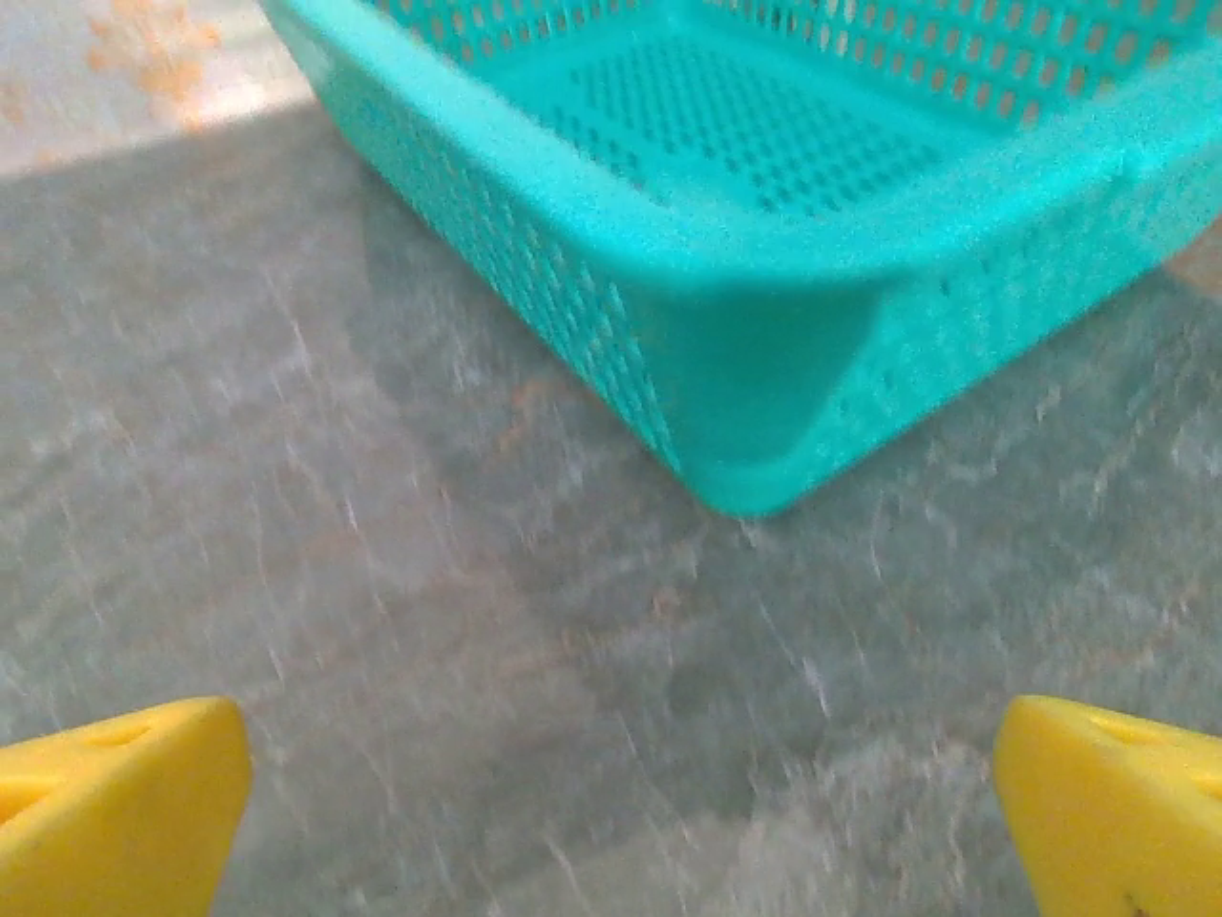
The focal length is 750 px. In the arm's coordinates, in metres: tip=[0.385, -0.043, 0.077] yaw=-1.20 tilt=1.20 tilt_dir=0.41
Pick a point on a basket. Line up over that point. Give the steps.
Basket: at (783, 191)
Spot straight below the gripper: (658, 865)
Offset right in the picture: about 0.056 m
Offset up in the picture: about 0.224 m
Picture right, in the arm's axes = (cos(yaw), sin(yaw)) = (cos(-1.20), sin(-1.20)) = (0.362, -0.932)
Picture up, in the arm's axes = (-sin(yaw), cos(yaw)) = (0.932, 0.362)
Move = offset right * picture right + offset up * picture up = 0.056 * (0.362, -0.932) + 0.224 * (0.932, 0.362) = (0.229, 0.029) m
New position = tip + move = (0.385, -0.043) + (0.229, 0.029) = (0.614, -0.014) m
Length of the move = sqrt(0.229^2 + 0.029^2) = 0.231 m
Lined up to begin with (within 0.02 m)? 0.231 >= 0.02, so no
